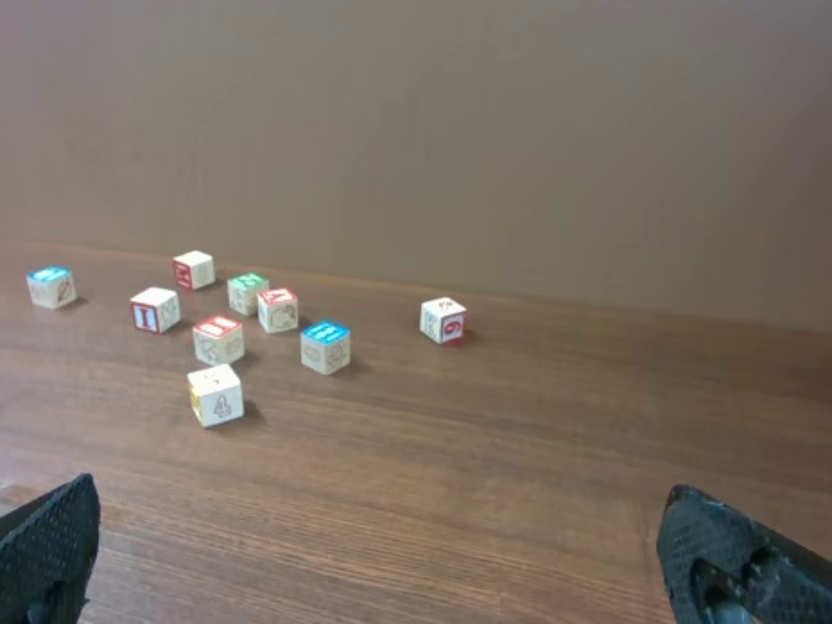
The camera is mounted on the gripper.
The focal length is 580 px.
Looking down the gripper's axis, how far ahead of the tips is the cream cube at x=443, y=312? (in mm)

395 millimeters

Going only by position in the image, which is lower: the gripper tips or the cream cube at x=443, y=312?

The gripper tips

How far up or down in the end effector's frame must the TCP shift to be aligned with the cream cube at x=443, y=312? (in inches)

Down: 6.1 inches

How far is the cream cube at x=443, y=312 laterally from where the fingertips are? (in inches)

Right: 2.1 inches

